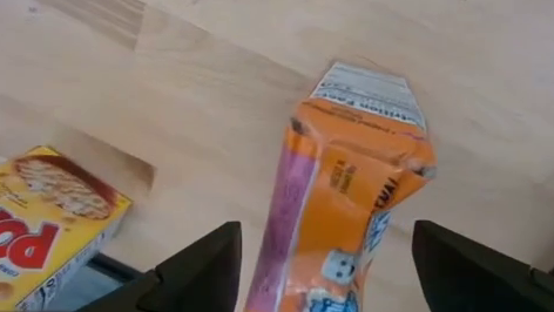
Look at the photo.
How do the spot at pixel [425, 248] and the spot at pixel [183, 110] compare, which is closer to the camera?
Answer: The spot at pixel [425, 248].
If you measured straight from the spot at pixel [52, 102] to the spot at pixel [34, 58] with a ruler, what would you get?
Answer: 28 millimetres.
Let me know the depth of the spot at pixel [52, 102].
Answer: 250 millimetres.
Report the depth value at the spot at pixel [34, 58].
Answer: 242 millimetres.
The spot at pixel [141, 263] and the spot at pixel [195, 56]: which of them is farther from the lens?
Answer: The spot at pixel [141, 263].
Is the spot at pixel [220, 262] in excess of 40 millimetres from the lens? Return a boolean.
Answer: True
Based on this photo, what's the distance between the spot at pixel [220, 262] and the spot at pixel [183, 110]?
Answer: 163 millimetres.
